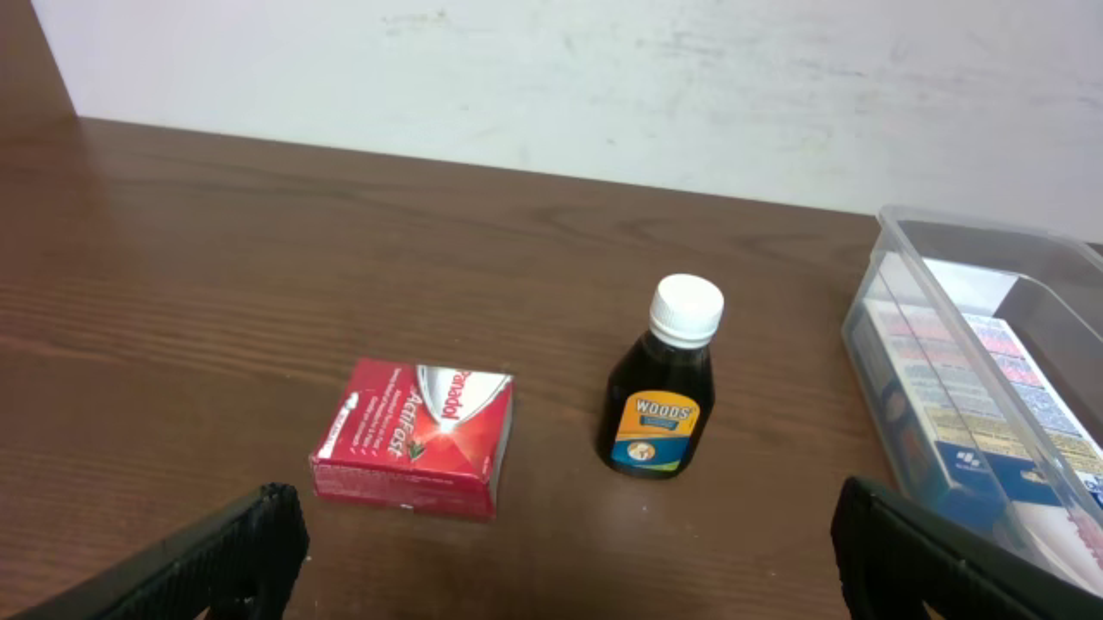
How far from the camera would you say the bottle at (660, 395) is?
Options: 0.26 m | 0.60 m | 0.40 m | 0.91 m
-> 0.26 m
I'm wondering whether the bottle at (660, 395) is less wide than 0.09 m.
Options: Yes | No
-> Yes
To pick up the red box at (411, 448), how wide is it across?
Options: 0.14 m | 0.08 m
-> 0.08 m
